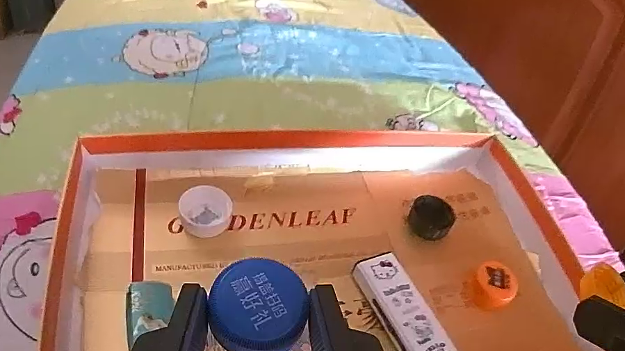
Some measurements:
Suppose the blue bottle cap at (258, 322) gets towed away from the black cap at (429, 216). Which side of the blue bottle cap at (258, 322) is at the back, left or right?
right
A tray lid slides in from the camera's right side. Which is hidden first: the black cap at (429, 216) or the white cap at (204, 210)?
the black cap
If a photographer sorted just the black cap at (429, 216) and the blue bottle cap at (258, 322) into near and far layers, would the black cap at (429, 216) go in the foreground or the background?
the background
